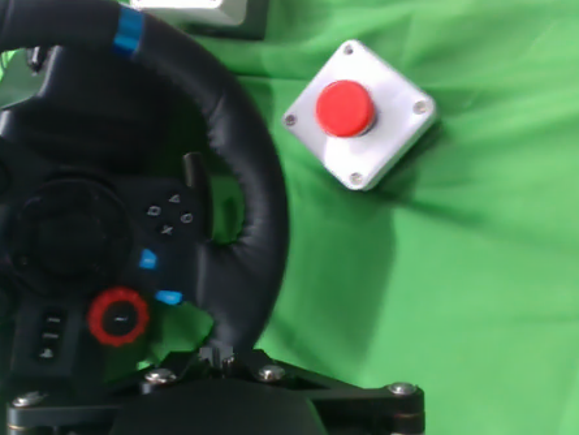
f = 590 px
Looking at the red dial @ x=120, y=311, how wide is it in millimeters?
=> ~35 mm
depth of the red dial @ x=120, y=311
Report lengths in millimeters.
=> ~350 mm
